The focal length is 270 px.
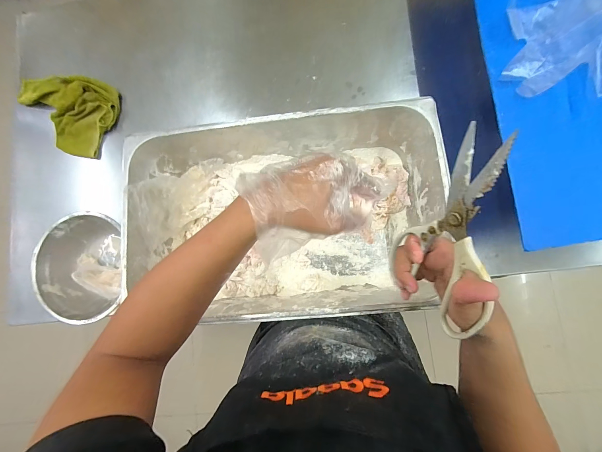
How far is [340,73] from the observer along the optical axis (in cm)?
58.5

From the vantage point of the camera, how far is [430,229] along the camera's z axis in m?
0.263

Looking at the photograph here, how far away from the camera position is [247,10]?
63.5 cm

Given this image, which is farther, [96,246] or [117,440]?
[96,246]

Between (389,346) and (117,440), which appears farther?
(389,346)

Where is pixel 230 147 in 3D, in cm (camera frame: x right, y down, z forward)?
(-13.3, -14.9, 50.3)

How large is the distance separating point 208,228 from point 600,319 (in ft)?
5.984

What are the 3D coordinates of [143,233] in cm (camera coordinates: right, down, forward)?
(-26.7, 1.3, 45.1)

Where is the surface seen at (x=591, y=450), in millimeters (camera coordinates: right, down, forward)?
(1211, 935, 1109)

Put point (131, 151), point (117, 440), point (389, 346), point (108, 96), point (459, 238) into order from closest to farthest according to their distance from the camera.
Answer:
1. point (117, 440)
2. point (459, 238)
3. point (389, 346)
4. point (131, 151)
5. point (108, 96)

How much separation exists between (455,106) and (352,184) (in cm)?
40.0

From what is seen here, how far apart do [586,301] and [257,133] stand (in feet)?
5.454

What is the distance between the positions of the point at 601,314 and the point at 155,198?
1871mm

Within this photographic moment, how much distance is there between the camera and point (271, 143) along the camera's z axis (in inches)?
19.50

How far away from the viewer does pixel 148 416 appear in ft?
0.845

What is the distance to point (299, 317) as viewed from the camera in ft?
1.274

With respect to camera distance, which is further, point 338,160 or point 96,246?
point 96,246

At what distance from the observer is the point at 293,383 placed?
30.3 centimetres

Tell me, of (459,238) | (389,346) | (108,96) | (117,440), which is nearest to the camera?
(117,440)

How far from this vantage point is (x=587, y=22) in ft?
1.190

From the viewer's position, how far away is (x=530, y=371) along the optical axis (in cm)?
130.1

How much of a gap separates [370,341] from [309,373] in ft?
0.376

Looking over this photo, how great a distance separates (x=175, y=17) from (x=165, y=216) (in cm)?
51.9
